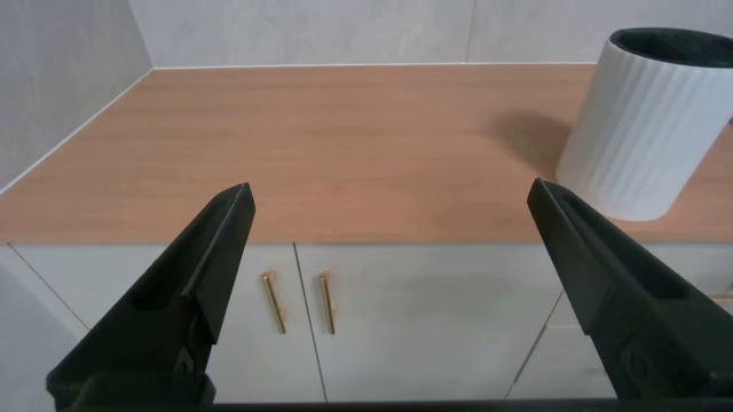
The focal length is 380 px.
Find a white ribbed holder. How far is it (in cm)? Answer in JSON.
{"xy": [647, 126], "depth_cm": 40.0}
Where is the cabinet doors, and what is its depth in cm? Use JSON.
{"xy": [400, 321], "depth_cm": 62.5}
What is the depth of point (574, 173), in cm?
49.2
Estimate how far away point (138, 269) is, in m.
0.527
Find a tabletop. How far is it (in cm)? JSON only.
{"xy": [343, 136], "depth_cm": 66.3}
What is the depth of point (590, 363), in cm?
74.4
